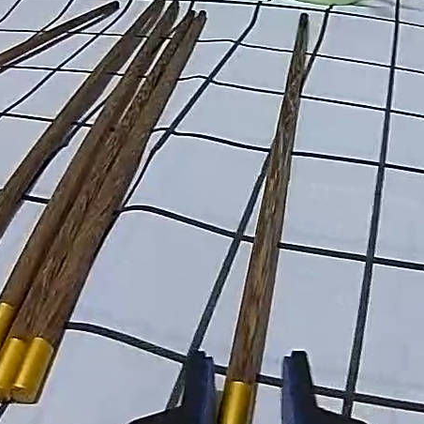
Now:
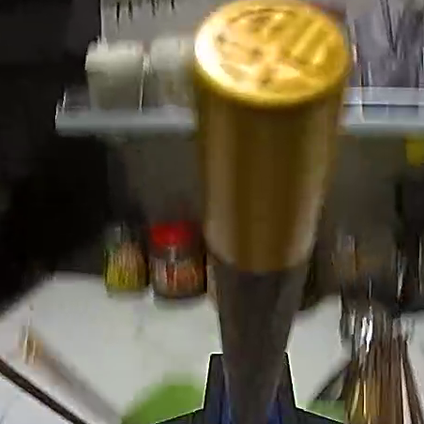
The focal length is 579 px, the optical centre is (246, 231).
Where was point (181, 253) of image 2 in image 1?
out of view
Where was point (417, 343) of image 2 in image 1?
out of view
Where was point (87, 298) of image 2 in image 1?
out of view
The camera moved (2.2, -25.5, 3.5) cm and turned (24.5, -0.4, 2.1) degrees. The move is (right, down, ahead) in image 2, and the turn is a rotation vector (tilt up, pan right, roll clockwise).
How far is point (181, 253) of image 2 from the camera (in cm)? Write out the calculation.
Same point in image 1: out of view, so can't triangulate
Estimated depth ≈ 83.7 cm
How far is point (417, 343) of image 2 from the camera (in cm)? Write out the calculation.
Same point in image 1: out of view, so can't triangulate
Estimated depth ≈ 71.6 cm
